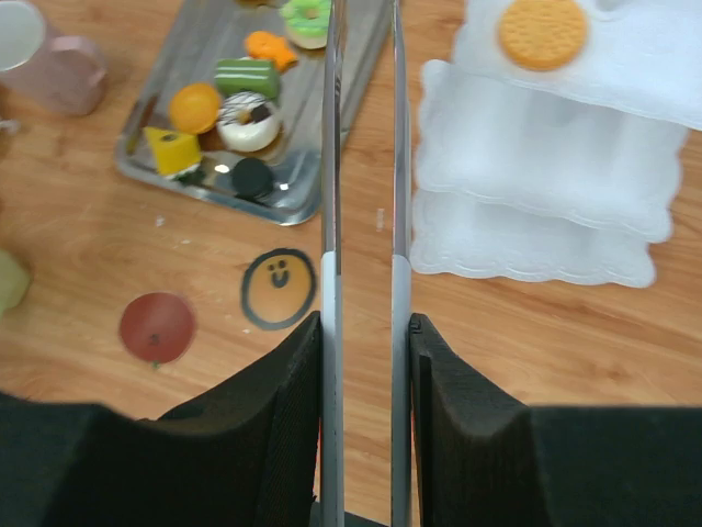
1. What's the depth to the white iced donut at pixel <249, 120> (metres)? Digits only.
0.528
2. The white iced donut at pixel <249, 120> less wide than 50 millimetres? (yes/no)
No
